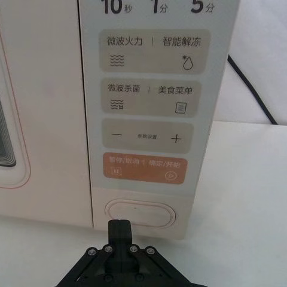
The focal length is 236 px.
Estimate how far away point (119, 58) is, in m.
0.133
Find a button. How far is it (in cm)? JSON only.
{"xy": [140, 214], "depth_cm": 19.4}
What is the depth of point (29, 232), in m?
0.232
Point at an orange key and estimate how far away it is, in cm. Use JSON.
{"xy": [143, 168], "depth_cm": 16.9}
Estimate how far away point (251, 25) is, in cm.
35.2
